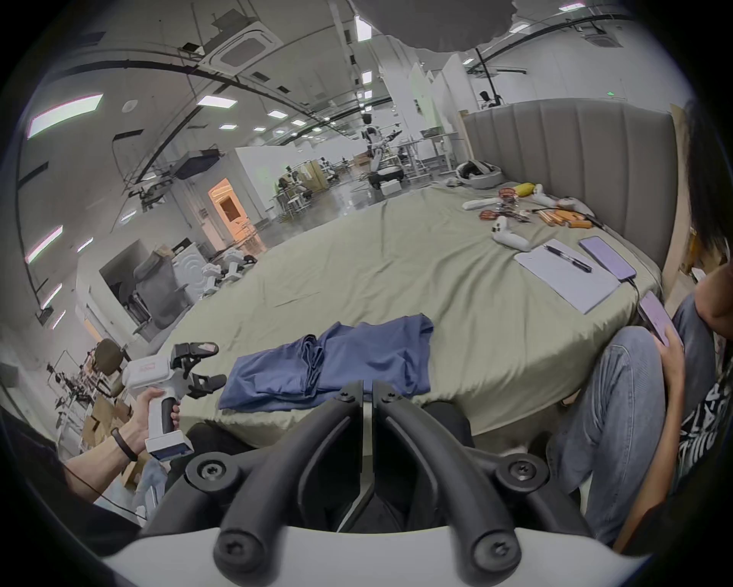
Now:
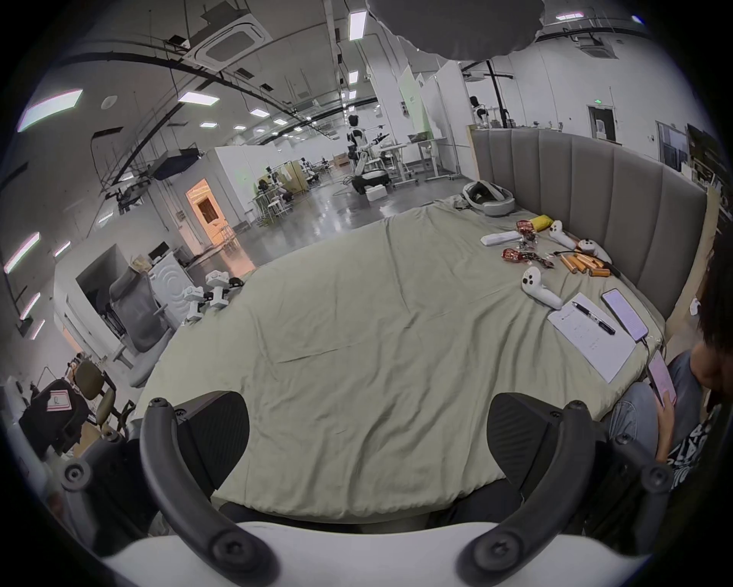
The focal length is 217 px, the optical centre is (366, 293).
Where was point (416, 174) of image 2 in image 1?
[431, 169]
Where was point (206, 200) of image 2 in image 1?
[228, 199]
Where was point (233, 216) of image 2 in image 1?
[254, 213]
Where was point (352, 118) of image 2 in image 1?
[365, 116]
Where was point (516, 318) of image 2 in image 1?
[481, 259]
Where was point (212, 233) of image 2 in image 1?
[234, 230]
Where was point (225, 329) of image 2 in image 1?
[235, 294]
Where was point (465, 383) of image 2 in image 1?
[419, 307]
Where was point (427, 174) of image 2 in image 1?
[441, 169]
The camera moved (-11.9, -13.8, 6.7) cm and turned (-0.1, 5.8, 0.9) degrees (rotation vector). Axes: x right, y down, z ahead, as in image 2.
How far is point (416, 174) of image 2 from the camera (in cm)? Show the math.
Match in image 1: (431, 169)
Lens distortion: too large to triangulate
Estimated depth ≈ 410.5 cm
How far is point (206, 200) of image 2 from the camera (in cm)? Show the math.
Match in image 1: (228, 199)
Lens distortion: too large to triangulate
Estimated depth ≈ 551.1 cm
